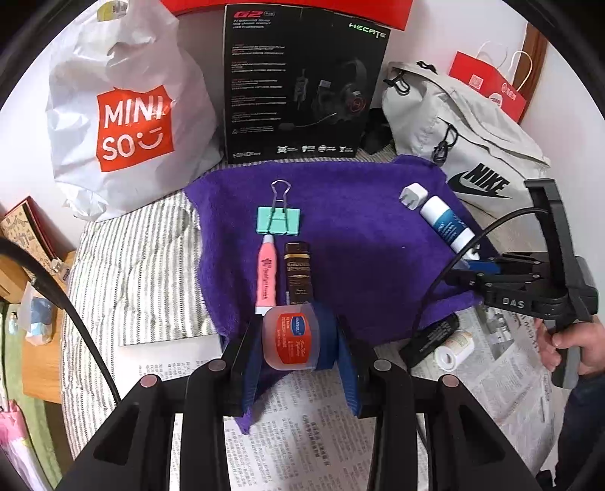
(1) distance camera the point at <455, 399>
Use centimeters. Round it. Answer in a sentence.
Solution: Looking through the camera, the point at <455, 399> is about 5 centimeters away.
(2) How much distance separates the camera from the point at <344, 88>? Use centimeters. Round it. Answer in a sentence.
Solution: The range from the camera to the point at <344, 88> is 24 centimeters.
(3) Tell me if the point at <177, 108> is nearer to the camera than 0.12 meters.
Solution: no
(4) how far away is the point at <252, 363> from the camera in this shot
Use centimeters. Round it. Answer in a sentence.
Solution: Seen from the camera, the point at <252, 363> lies at a depth of 9 centimeters.
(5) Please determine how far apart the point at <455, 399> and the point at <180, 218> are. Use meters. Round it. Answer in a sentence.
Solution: Measured point to point, the point at <455, 399> and the point at <180, 218> are 0.28 meters apart.
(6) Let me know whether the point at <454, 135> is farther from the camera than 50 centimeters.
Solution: no
